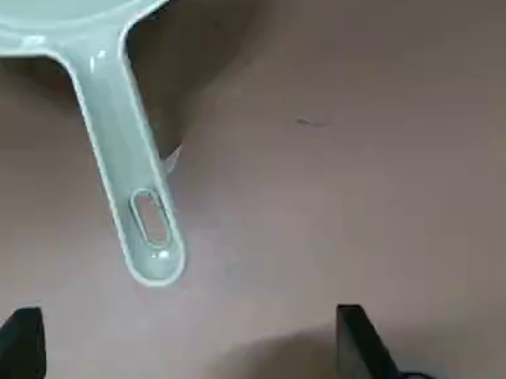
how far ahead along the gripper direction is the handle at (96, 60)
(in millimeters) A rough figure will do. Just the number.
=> 116
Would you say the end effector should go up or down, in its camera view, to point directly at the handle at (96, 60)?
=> up
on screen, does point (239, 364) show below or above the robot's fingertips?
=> below
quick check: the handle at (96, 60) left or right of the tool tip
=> left
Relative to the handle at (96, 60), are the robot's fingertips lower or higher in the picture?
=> lower
